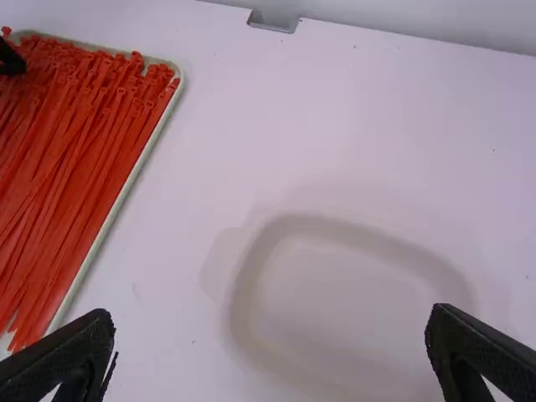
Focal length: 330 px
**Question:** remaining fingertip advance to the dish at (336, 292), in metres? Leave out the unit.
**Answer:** 0.156

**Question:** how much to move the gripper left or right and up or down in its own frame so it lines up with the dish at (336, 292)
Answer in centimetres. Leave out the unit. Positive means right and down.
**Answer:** 5.8, 12.3

